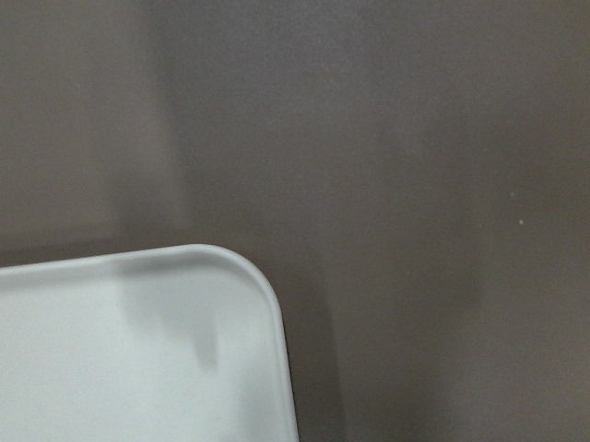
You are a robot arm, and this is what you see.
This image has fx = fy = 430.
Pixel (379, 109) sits 0.18 metres from the camera.
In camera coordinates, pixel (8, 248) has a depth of 0.20 metres.
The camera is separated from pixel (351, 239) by 0.18 metres.
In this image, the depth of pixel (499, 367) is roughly 0.18 metres.
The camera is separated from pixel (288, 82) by 0.18 metres.
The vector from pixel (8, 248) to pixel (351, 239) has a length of 0.16 metres.
